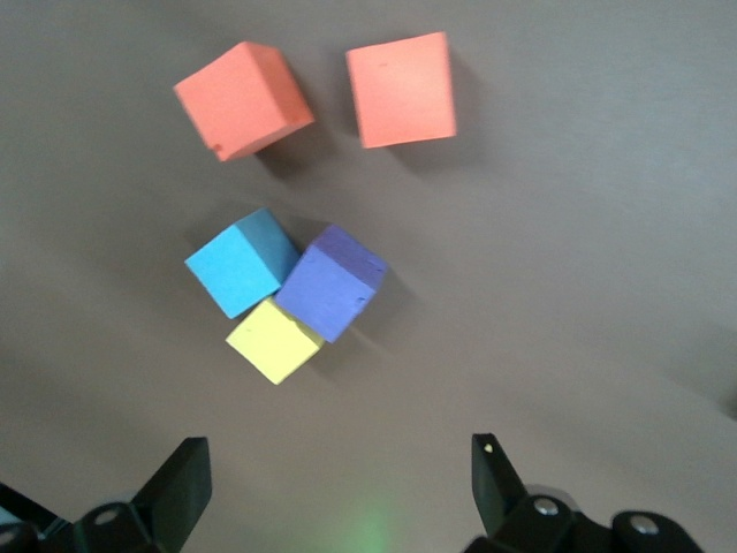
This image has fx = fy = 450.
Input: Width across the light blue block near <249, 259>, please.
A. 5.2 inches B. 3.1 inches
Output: B
